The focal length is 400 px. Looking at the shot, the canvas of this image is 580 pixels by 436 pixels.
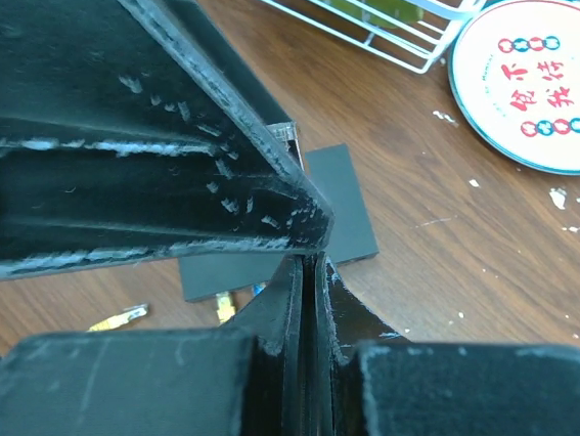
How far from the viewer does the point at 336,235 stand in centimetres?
32.5

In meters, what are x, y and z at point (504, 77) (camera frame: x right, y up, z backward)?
(0.212, 0.139, -0.382)

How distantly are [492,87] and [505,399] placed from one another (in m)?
0.418

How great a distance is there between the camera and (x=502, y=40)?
39.1 cm

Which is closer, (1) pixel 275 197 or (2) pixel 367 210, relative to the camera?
(1) pixel 275 197

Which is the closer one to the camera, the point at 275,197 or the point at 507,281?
the point at 275,197

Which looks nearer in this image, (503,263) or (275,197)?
(275,197)

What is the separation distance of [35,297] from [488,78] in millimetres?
458

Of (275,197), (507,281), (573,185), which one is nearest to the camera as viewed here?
(275,197)

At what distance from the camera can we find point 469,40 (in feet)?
1.265

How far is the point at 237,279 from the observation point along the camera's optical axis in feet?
1.047

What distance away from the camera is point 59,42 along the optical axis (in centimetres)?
6.6

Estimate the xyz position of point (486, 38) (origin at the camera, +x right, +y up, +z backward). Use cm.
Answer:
(19.8, 18.1, -39.0)

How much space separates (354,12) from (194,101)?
1.095 ft

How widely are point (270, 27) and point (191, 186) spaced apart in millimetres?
382

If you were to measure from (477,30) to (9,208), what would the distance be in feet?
1.429

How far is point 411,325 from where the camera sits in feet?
1.076

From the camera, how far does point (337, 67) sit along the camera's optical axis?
0.398 meters

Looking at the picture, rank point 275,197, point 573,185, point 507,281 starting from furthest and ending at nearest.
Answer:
point 573,185 > point 507,281 > point 275,197

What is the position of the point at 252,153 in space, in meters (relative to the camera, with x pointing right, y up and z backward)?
(-0.008, 0.013, -0.082)

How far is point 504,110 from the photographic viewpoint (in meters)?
0.372

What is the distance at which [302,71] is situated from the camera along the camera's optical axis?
0.398 m

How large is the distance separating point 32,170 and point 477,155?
0.372 meters
